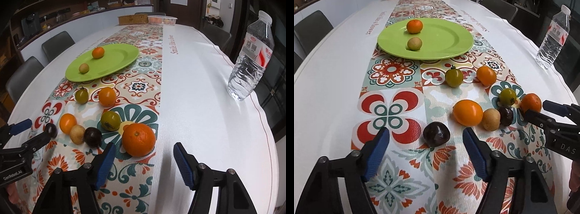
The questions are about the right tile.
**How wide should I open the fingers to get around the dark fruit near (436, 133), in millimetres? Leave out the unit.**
28

